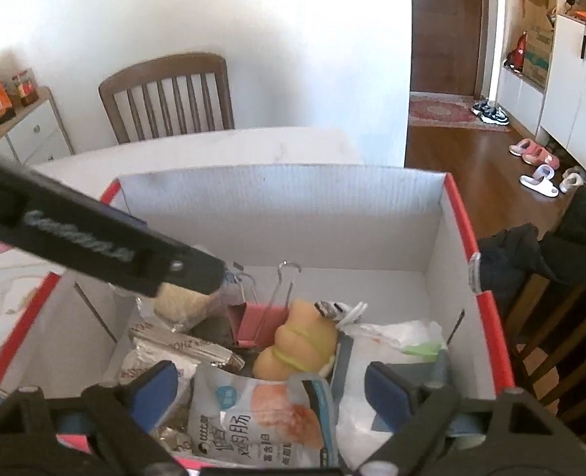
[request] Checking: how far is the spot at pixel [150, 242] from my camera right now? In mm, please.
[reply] 119 mm
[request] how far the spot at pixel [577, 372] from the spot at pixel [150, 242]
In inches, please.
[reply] 24.2 in
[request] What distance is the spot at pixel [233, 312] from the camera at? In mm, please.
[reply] 262 mm
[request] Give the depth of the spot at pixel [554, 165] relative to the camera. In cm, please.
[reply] 183.1 cm
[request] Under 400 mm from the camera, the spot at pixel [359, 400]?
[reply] yes
